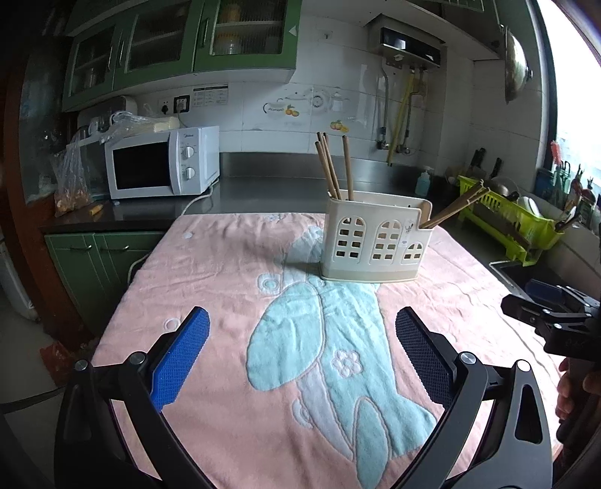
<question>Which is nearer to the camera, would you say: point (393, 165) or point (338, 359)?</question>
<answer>Should be point (338, 359).</answer>
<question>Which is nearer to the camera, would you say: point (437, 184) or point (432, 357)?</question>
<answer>Should be point (432, 357).</answer>
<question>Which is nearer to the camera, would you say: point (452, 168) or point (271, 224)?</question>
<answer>Should be point (271, 224).</answer>
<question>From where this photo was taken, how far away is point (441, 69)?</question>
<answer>Point (441, 69) sits about 0.801 m away.</answer>
